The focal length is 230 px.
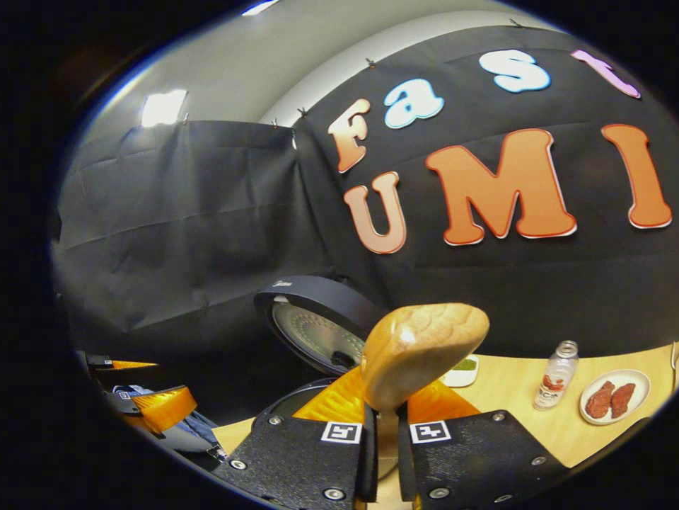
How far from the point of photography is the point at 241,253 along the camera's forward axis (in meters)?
0.973

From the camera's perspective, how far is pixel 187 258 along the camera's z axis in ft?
2.702

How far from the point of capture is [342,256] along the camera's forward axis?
102.8cm

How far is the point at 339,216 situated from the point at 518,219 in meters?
0.710

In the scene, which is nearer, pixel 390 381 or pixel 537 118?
pixel 390 381

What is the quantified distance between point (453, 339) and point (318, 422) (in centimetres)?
6.5

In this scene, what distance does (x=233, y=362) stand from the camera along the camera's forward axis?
0.775 metres

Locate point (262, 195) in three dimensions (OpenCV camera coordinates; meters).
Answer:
(-0.387, -0.324, 1.051)

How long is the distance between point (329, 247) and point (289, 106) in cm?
117.2

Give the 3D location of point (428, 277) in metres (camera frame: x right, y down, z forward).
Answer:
(0.280, 0.081, 0.682)

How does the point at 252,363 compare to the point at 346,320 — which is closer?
the point at 346,320

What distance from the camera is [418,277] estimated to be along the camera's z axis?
0.713 meters

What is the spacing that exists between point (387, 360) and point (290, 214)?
1134mm

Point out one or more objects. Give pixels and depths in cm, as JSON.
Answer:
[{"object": "wooden spoon", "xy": [416, 350], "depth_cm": 6.6}]

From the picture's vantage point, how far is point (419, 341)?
6.7 cm

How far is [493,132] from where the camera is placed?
40.2 centimetres

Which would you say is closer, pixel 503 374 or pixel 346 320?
pixel 346 320

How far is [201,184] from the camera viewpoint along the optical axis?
0.871 metres
